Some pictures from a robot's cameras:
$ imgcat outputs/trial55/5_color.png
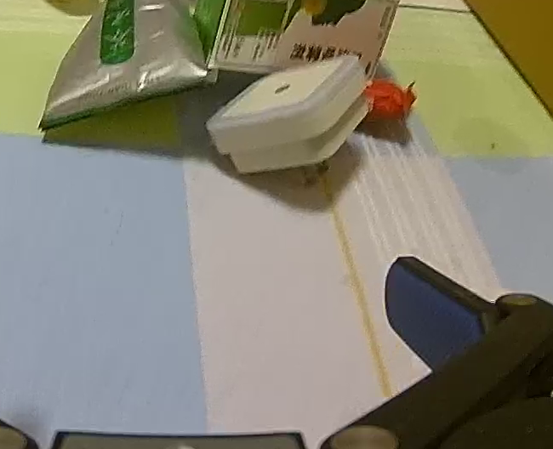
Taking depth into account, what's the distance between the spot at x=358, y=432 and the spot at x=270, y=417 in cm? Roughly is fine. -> 16
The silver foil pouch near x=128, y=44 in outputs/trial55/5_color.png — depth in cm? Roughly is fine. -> 29
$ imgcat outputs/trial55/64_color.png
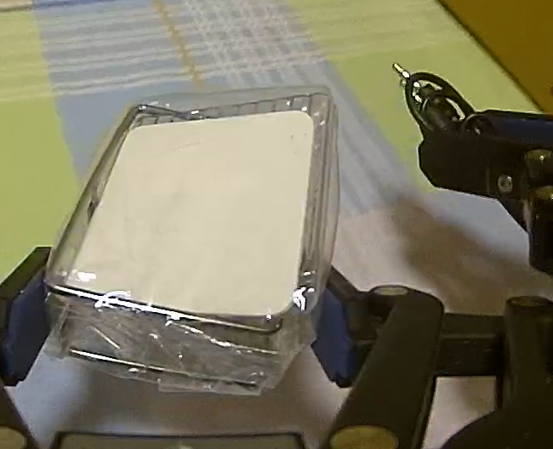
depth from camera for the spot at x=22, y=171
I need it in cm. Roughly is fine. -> 25
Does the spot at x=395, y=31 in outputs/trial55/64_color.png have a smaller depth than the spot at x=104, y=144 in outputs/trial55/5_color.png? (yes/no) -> No.
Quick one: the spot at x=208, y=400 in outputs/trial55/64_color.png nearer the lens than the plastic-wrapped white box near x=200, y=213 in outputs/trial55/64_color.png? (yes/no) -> No.
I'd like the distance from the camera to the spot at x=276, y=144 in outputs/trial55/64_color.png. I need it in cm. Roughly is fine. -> 15
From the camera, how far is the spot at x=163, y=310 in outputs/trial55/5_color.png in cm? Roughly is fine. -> 24
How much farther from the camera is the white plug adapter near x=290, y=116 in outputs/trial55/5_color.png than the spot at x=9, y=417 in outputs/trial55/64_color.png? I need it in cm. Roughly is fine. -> 20
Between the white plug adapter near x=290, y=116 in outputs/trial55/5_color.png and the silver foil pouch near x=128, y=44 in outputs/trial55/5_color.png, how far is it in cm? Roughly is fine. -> 9
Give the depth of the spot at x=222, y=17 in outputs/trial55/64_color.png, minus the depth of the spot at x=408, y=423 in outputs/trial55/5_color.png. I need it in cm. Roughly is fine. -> 26
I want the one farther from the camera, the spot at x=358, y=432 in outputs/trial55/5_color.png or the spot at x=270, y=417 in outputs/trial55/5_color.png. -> spot at x=270, y=417 in outputs/trial55/5_color.png
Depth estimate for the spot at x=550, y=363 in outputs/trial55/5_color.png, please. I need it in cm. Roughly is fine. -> 9
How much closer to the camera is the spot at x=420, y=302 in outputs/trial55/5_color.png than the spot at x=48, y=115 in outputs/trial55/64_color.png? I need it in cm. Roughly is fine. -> 14
